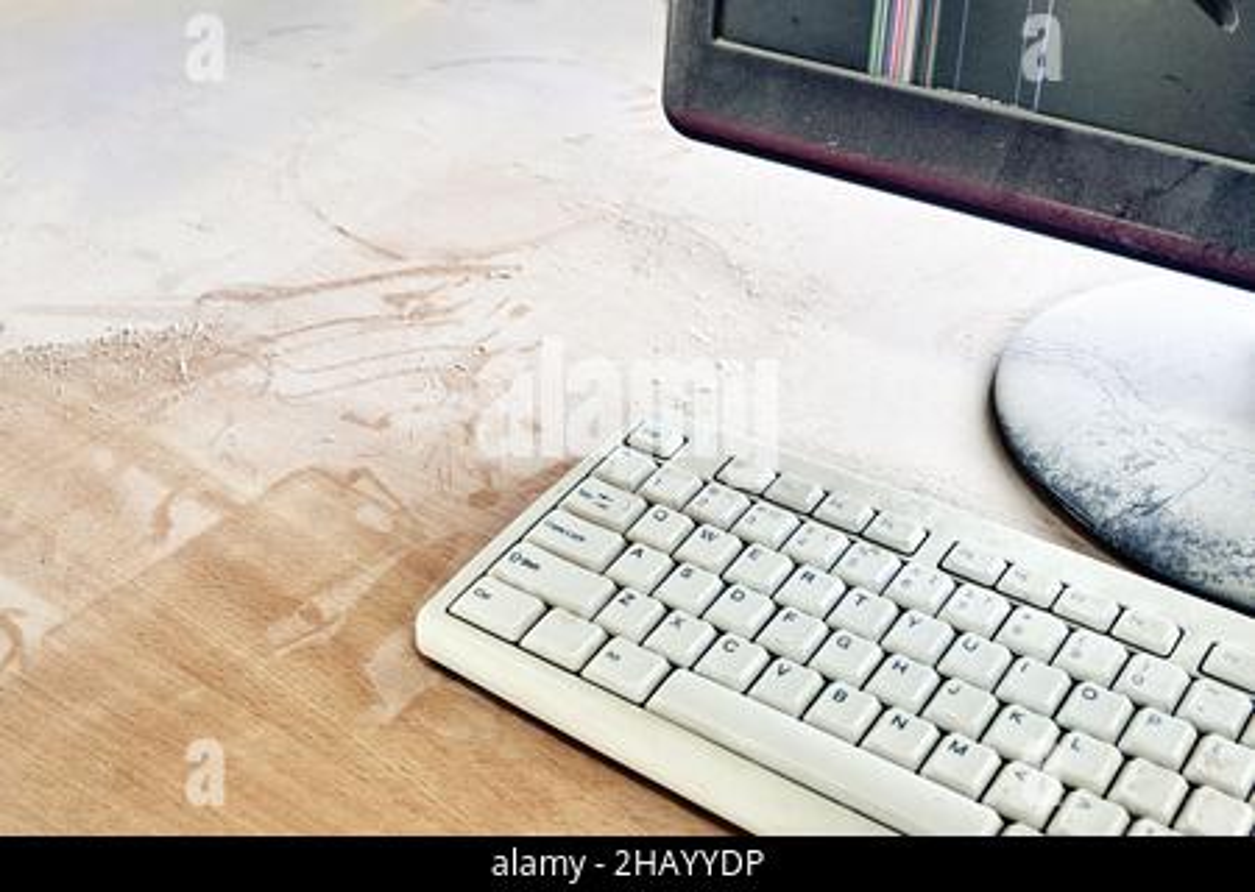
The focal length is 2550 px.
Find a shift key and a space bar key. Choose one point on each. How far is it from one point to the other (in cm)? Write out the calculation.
Shift key: at (553, 581), depth: about 85.0 cm
Space bar key: at (821, 759), depth: about 78.9 cm
Gap across the image: about 9.9 cm
Depth gap = 85.0 - 78.9 = 6.1 cm
Total distance = sqrt(gap across the image^2 + depth gap^2) = sqrt(9.9^2 + 6.1^2) = 11.6 cm
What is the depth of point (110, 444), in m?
0.964
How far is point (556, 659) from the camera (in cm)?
82.7
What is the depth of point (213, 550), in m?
0.905
